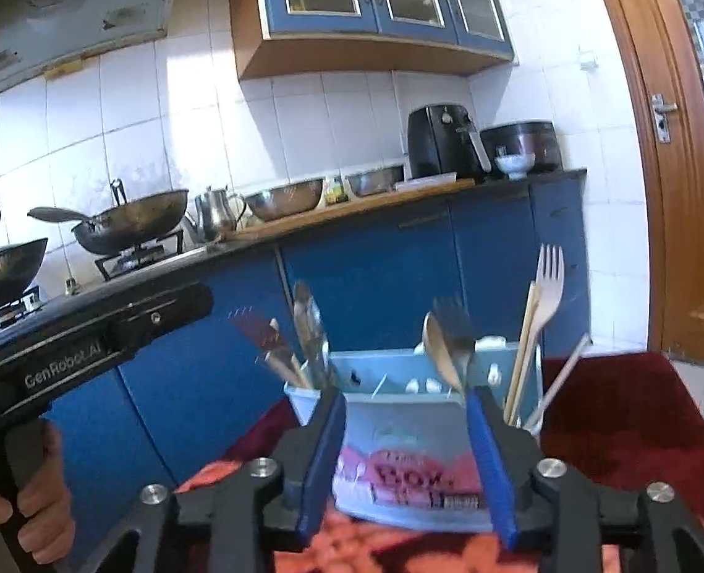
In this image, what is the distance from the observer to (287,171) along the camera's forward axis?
4.125 feet

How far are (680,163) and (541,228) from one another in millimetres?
613

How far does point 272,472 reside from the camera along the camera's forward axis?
79 mm

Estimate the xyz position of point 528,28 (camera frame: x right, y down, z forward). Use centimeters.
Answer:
(71.5, -114.0, 123.3)

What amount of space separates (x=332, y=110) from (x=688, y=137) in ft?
4.305

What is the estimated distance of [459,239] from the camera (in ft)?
3.234

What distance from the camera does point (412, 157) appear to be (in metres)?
1.300

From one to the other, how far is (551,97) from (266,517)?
170.4cm

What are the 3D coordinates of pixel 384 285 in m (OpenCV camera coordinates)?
(0.076, -0.002, 0.883)

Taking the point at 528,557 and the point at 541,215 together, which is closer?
the point at 528,557

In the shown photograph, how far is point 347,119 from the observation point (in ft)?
4.406

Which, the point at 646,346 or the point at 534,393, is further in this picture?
the point at 646,346

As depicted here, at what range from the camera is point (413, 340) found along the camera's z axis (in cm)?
94.3

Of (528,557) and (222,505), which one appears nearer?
(222,505)

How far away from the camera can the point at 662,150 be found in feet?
3.131

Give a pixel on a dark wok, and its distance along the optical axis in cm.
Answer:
(135, 221), 72.6 cm

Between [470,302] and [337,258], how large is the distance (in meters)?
0.438

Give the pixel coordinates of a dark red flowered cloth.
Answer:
(620, 428)

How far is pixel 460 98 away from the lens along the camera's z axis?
5.268 ft
